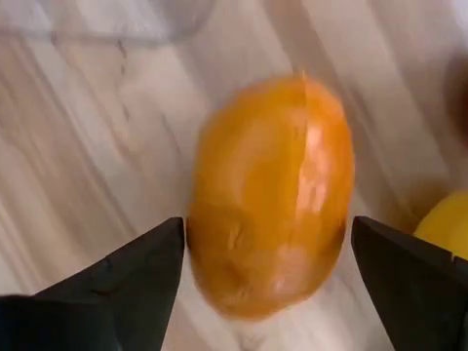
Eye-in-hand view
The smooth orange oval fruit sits 23 millimeters from the gripper's fingertips.
